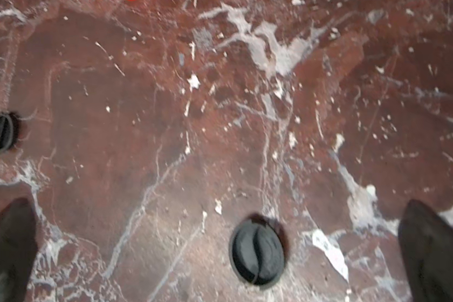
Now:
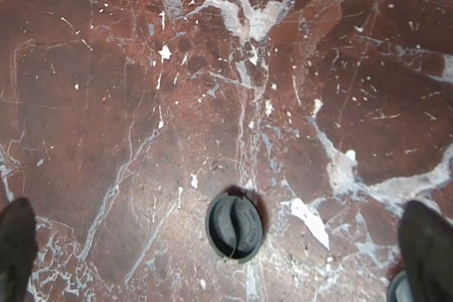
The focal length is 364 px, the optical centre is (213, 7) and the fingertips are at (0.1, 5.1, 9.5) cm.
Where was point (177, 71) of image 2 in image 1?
[204, 100]
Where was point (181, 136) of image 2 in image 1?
[207, 163]
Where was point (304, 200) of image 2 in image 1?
[325, 231]
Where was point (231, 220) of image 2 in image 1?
[253, 247]
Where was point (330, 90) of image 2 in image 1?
[352, 127]
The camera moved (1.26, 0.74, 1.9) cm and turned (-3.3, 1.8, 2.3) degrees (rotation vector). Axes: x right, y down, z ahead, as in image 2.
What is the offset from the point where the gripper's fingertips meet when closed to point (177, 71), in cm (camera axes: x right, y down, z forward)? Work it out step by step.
In image 1: (204, 100)
Lens distortion: small
Corrected for the turn = (204, 100) rotated by (3.3, -1.8, -2.3) degrees = (196, 79)
Shift in x = 196 - 177 = 19 px
Pixels from centre = 196 - 213 = -17 px
Depth = (focal length * move right - pixels from centre * move ahead) / shift = (364 * 1.26 - (-17) * 1.9) / 19 = (458.64 - (-32.3)) / 19 = 490.94 / 19 = 25.8 cm
Right of the camera ≈ -2.6 cm
Down from the camera ≈ 4.2 cm
From the fingertips = (right, down, depth) - fingertips = (-2.6, 4.2, 25.8) - (0.1, 5.1, 9.5) = (-2.7, -0.9, 16.3) cm
Is that point where the fingertips would close? no
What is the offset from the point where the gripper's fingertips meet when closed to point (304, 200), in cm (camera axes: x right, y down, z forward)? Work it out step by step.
In image 1: (325, 231)
Lens distortion: small
Corrected for the turn = (325, 231) rotated by (3.3, -1.8, -2.3) degrees = (317, 197)
Shift in x = 317 - 304 = 13 px
Pixels from centre = 317 - 213 = 104 px
Depth = (focal length * move right - pixels from centre * move ahead) / shift = (364 * 1.26 - 104 * 1.9) / 13 = (458.64 - 197.6) / 13 = 261.04 / 13 = 20.1 cm
Right of the camera ≈ 5.0 cm
Down from the camera ≈ 9.9 cm
From the fingertips = (right, down, depth) - fingertips = (5.0, 9.9, 20.1) - (0.1, 5.1, 9.5) = (4.9, 4.8, 10.6) cm
Is that point where the fingertips would close? no
